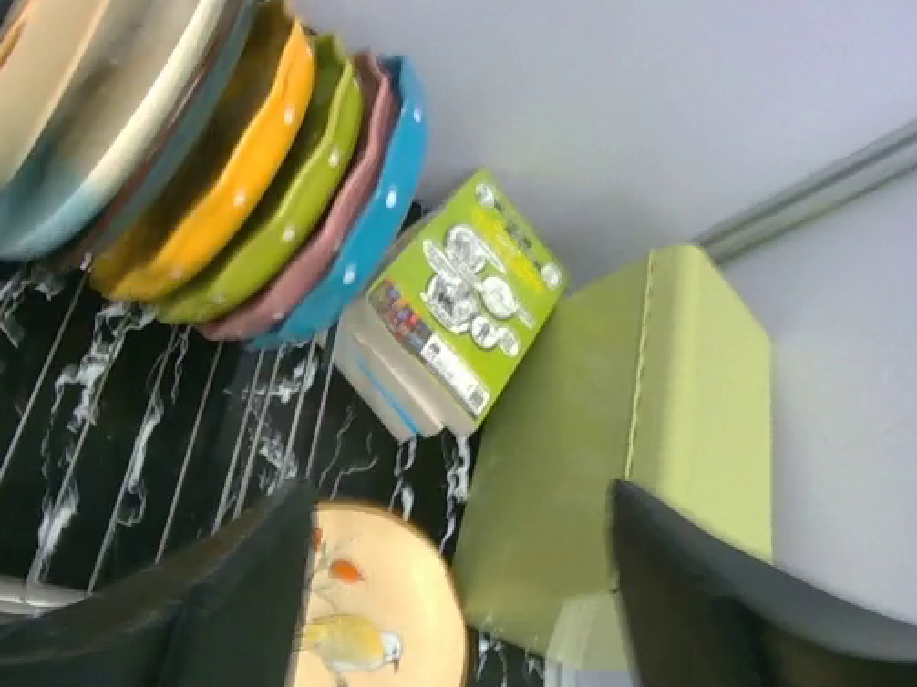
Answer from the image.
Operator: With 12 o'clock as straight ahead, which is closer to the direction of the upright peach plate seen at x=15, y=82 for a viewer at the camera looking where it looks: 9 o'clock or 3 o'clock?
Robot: 9 o'clock
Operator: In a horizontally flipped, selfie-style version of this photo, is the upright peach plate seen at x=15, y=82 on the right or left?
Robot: right
